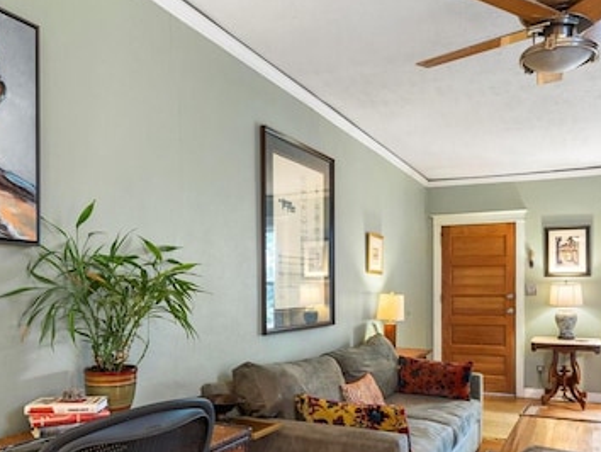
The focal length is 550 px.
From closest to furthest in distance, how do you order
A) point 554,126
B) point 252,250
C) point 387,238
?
point 252,250 < point 554,126 < point 387,238

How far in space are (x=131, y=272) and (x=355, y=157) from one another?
282 centimetres

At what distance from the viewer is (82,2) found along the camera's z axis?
2.31 meters

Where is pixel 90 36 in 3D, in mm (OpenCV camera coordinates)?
(-826, -737, 2338)

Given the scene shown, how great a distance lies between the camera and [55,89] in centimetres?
215

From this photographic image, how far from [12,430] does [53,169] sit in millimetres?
940

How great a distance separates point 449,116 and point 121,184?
2.85 meters

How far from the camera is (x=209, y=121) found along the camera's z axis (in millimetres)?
2975

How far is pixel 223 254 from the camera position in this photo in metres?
2.99

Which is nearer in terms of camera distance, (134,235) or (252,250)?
(134,235)

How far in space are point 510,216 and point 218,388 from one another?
15.7 ft

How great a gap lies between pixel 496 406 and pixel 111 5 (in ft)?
17.2

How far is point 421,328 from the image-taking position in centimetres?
647

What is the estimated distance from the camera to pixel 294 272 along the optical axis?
365cm

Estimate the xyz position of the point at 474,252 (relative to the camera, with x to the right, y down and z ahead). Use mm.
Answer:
(2141, 338, 6585)

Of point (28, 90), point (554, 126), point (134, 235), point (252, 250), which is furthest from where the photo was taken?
point (554, 126)

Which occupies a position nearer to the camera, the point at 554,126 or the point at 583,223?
the point at 554,126

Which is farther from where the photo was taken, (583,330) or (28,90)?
(583,330)

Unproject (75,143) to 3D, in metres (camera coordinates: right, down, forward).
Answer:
(-0.86, -0.30, 2.21)

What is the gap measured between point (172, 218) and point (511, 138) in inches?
138

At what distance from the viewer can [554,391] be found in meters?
5.66

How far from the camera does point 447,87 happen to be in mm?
3770

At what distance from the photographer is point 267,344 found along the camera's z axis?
3323 mm
